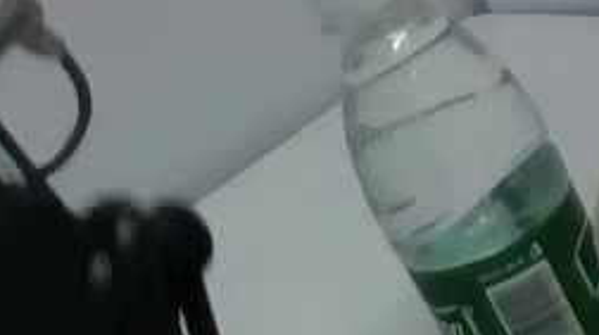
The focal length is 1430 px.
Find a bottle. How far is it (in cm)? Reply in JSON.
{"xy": [471, 196], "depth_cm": 42.3}
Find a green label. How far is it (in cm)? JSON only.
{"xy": [536, 314], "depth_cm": 43.7}
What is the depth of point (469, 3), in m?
0.92
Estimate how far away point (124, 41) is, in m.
0.84
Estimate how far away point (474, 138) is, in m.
0.42
